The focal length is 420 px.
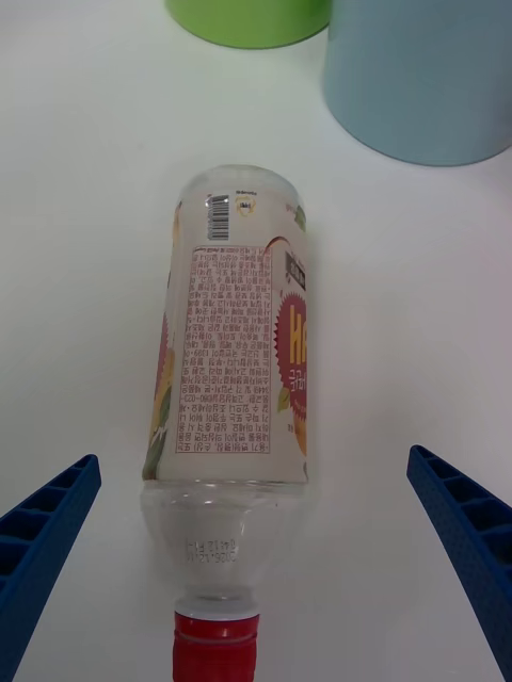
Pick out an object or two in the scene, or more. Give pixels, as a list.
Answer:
- small clear plastic bottle (237, 373)

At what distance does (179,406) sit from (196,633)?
80mm

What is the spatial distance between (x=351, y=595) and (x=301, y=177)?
0.240 metres

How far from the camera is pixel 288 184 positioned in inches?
7.91

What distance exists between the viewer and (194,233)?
0.185m

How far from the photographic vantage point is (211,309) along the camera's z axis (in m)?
0.169

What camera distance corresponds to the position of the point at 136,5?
0.338m

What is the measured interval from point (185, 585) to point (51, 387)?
0.425 feet

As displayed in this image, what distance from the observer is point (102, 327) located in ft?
0.782

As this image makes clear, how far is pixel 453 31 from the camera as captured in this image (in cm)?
20.2

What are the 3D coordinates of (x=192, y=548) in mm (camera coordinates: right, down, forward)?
(-20, 71, 145)

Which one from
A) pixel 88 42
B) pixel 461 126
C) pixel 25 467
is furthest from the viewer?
pixel 88 42

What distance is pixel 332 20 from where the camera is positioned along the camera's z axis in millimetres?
259

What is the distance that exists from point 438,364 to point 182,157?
20.9 cm

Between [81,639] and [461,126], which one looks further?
[461,126]

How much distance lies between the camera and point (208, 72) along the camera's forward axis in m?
0.309

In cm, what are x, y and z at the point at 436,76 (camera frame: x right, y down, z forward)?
(10.0, -14.5, 22.3)

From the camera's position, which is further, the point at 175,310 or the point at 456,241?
the point at 456,241
